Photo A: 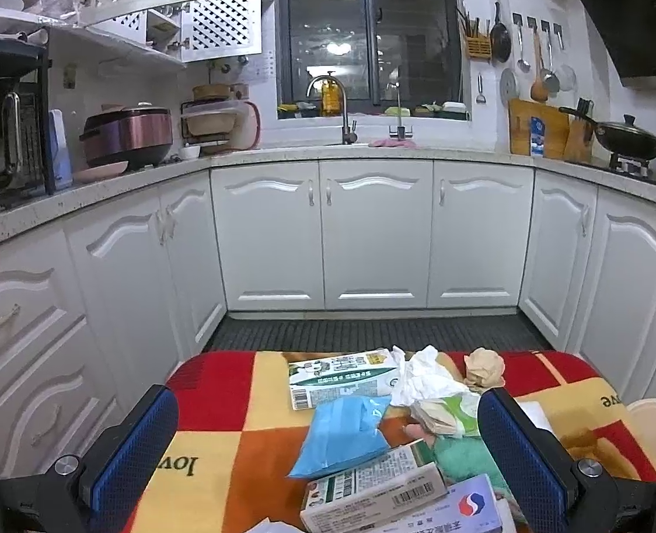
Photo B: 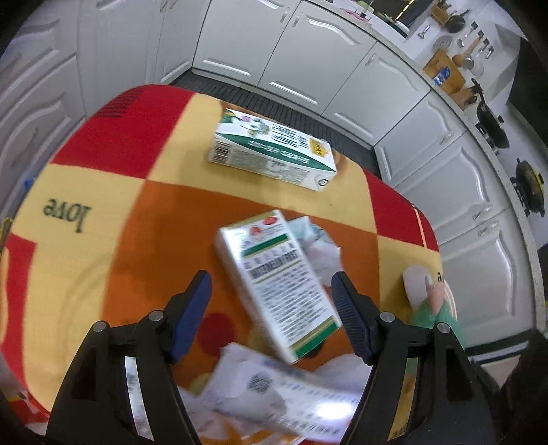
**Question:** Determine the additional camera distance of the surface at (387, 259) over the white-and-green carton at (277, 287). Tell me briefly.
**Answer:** Roughly 0.3 feet.

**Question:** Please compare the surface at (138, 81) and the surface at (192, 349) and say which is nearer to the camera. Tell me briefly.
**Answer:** The surface at (192, 349), I think.

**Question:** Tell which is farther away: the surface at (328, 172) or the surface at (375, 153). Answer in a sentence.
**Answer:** It would be the surface at (375, 153).

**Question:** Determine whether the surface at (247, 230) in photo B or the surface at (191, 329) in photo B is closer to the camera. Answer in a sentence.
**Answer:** The closer one is the surface at (191, 329) in photo B.

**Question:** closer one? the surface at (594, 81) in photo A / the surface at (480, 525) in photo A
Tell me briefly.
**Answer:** The surface at (480, 525) in photo A, it seems.

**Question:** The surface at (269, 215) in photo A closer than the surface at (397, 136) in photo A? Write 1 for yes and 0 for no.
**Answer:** 1

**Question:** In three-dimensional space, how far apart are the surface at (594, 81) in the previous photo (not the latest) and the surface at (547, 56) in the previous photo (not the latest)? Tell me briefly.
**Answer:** Around 0.9 feet.

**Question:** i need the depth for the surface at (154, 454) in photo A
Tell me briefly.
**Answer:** 0.3 feet.

